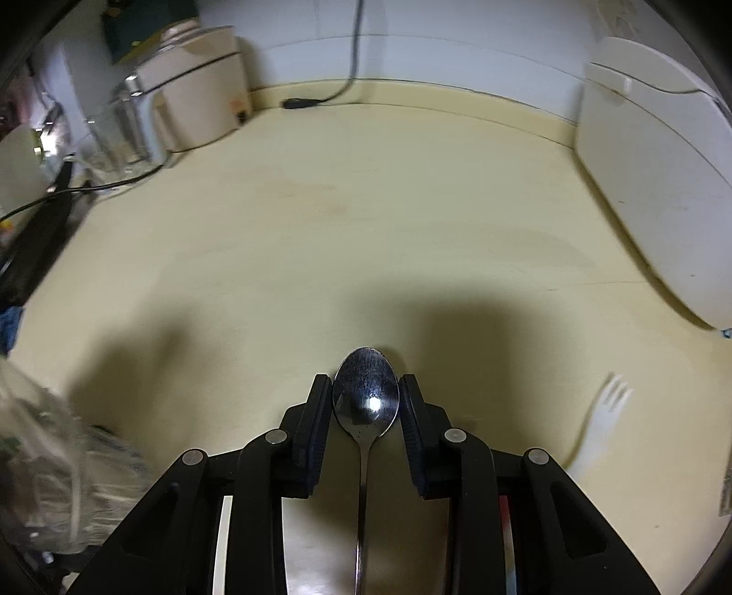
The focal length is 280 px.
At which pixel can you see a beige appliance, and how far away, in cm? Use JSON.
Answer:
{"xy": [191, 105], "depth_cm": 26.3}

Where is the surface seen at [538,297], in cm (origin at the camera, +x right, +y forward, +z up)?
(11.1, 15.2, 1.0)

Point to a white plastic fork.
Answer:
(603, 411)

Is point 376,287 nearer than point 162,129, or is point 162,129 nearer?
point 376,287

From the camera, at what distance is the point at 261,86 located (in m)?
0.360

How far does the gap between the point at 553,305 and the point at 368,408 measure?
13.0 cm

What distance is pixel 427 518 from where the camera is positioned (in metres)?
0.095

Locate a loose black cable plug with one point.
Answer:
(297,103)

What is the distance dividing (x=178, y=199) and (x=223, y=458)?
29.7 centimetres

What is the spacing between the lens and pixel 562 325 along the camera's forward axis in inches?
5.50

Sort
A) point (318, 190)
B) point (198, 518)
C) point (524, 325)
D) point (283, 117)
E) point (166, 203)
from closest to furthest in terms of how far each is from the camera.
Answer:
point (198, 518) < point (524, 325) < point (318, 190) < point (166, 203) < point (283, 117)

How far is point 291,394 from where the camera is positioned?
0.131m

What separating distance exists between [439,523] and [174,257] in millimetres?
255

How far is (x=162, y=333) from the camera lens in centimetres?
15.5

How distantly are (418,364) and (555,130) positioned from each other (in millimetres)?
436

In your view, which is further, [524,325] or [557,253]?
[557,253]

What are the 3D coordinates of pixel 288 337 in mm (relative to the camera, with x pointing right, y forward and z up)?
(-40, 149, -13)

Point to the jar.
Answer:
(42, 480)

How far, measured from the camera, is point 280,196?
22.5 centimetres

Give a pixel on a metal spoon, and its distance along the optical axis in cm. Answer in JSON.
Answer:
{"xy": [366, 402], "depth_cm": 11.3}

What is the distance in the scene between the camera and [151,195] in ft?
0.886

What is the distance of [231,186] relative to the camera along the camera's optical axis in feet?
0.807

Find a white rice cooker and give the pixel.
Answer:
[650,182]
